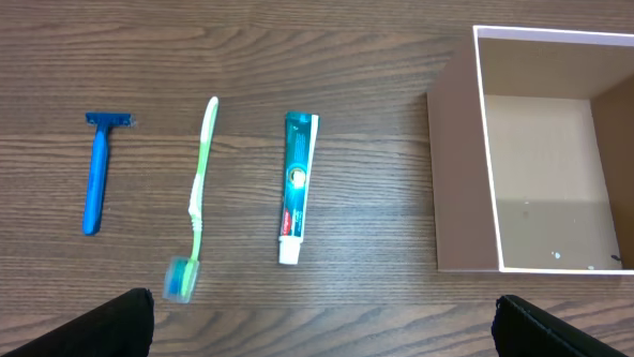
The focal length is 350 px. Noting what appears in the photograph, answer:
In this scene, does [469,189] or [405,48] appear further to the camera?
[405,48]

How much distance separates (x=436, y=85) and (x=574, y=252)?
0.689 ft

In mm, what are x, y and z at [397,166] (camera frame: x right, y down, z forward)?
(80, -12, 341)

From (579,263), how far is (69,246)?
0.470 meters

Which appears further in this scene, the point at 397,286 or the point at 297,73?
the point at 297,73

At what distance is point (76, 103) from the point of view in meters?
0.339

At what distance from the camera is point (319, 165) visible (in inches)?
13.26

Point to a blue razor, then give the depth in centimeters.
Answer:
[95, 173], 31.1 centimeters

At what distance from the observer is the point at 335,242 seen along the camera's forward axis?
318mm

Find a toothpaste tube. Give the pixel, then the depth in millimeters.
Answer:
[296, 184], 312 millimeters

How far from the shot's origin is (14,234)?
305mm

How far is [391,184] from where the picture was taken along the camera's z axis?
33.5cm

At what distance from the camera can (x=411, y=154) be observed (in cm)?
34.5

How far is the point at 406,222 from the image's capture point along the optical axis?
327 mm

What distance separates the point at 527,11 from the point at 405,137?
0.739 feet

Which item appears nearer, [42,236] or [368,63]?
[42,236]

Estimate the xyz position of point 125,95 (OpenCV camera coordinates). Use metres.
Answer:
(-0.187, -0.081, 0.344)

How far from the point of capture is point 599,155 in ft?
1.164

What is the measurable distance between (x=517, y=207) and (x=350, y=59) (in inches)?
8.90

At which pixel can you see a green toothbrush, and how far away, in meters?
[199,193], 0.318 meters
